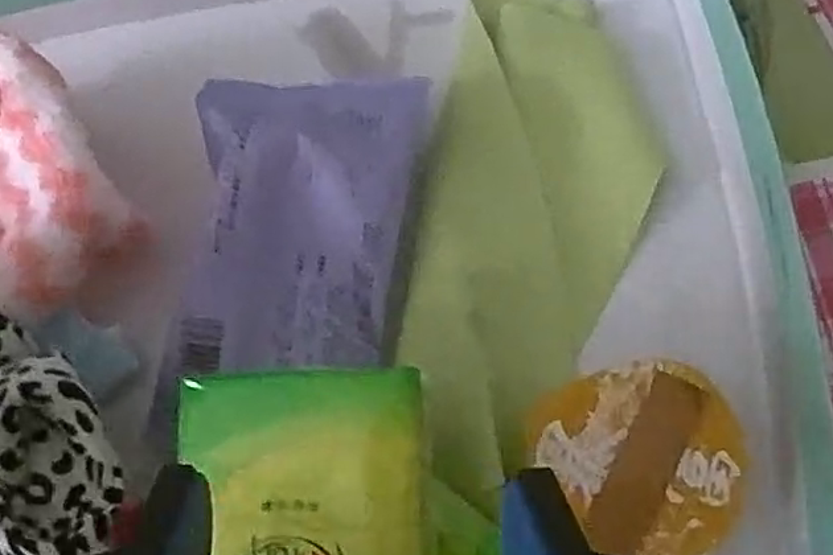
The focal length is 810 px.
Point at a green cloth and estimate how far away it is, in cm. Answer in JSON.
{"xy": [542, 179], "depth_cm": 20.8}
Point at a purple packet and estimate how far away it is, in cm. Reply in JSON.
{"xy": [292, 274], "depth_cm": 20.0}
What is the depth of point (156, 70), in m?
0.265
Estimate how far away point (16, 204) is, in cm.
20.3
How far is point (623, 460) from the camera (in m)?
0.166
